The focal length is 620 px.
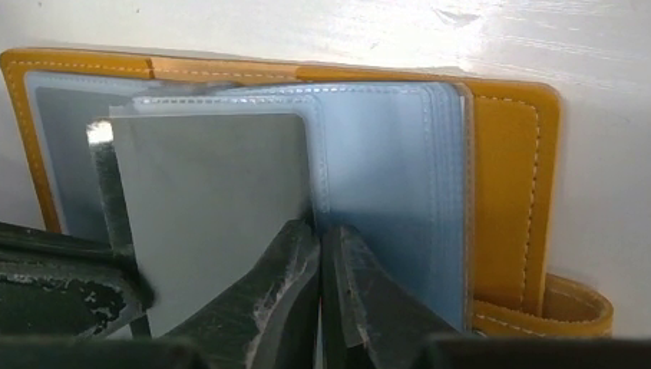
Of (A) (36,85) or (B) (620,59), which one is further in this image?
(A) (36,85)

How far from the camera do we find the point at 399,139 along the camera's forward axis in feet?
0.444

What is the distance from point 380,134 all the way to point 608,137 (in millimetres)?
46

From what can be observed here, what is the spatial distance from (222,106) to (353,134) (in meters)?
0.033

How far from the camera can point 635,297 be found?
12.9cm

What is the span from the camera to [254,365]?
6.7cm

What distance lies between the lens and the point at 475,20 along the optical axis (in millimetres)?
122

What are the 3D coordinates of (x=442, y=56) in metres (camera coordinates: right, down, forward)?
(0.024, -0.027, 0.128)

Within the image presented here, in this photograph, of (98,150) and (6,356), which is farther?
(98,150)

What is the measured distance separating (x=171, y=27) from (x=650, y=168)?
0.117 meters

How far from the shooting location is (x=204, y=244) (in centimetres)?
16.4

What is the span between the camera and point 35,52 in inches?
7.31

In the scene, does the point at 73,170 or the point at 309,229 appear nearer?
the point at 309,229

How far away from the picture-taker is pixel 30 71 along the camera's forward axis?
18.7 cm

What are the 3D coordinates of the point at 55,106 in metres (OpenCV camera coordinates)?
(-0.081, -0.023, 0.184)

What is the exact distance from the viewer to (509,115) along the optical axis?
12.5 cm

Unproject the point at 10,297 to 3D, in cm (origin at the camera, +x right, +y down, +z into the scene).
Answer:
(-8.1, 2.9, 16.0)

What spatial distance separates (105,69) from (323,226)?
78 millimetres

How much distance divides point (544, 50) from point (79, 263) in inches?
4.93

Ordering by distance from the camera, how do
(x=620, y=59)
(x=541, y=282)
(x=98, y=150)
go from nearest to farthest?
(x=620, y=59) < (x=541, y=282) < (x=98, y=150)

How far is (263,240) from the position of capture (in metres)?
0.159

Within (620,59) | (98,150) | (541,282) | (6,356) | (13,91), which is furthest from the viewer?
(13,91)

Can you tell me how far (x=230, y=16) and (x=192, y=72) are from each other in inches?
0.77
